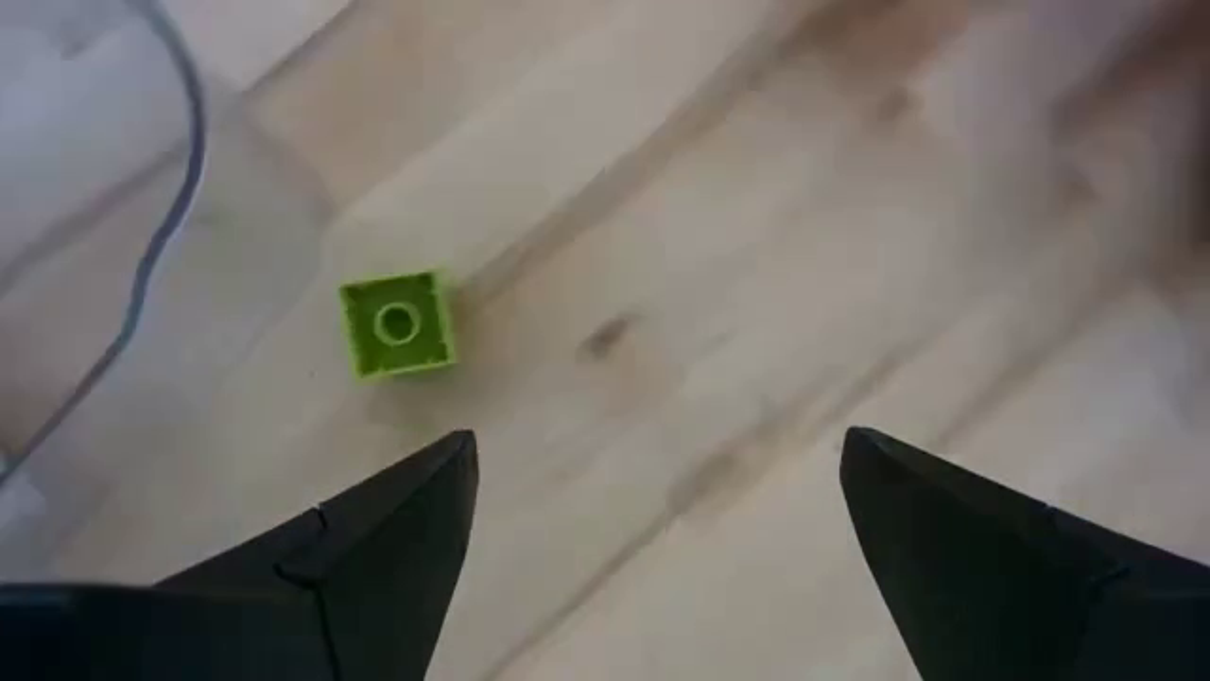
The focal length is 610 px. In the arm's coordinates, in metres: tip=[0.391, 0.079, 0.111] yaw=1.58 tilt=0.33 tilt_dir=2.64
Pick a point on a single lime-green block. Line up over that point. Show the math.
Single lime-green block: pixel (397, 328)
Spot straight below the gripper: (585, 378)
Error right in the image ≈ -0.064 m
Error up in the image ≈ 0.020 m
Image right, in the arm's axes = (cos(yaw), sin(yaw)) = (cos(1.58), sin(1.58)) = (-0.009, 1.000)
Image up, in the arm's axes = (-sin(yaw), cos(yaw)) = (-1.000, -0.009)
Move = error right × image right + error up × image up = -0.064 × (-0.009, 1.000) + 0.020 × (-1.000, -0.009) = (-0.019, -0.064) m
New position = tip + move = (0.391, 0.079) + (-0.019, -0.064) = (0.372, 0.015) m
Distance to move = √((-0.019)² + (-0.064)²) = 0.067 m
Lined up before the move (within 0.02 m)? 0.067 ≥ 0.02, so no
